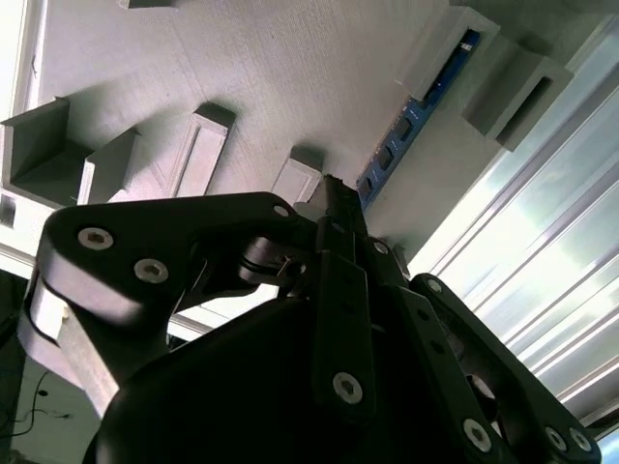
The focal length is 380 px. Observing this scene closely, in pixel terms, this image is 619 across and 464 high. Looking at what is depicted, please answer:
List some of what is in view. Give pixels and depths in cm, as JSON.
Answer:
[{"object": "ram", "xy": [415, 125], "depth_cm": 15.6}]

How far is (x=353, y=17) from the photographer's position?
0.157m

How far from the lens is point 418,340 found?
8.6cm

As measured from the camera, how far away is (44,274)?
0.238 feet

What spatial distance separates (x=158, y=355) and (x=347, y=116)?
139 millimetres

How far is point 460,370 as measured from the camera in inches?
3.28

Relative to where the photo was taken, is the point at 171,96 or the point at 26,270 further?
the point at 26,270

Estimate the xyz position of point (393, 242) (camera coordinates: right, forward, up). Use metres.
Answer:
(0.047, 0.215, -0.007)

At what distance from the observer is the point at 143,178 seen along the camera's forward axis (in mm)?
200

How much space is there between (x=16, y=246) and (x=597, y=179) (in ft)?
1.097

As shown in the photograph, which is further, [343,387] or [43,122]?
[43,122]

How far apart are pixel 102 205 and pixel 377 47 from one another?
0.426ft

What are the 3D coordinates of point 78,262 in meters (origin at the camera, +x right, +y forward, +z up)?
(-0.042, 0.069, -0.006)

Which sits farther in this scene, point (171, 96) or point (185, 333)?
point (185, 333)

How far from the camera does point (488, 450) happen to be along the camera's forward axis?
65 millimetres

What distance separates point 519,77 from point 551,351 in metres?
0.202

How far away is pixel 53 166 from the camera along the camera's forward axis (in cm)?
18.0

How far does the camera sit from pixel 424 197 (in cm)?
20.0
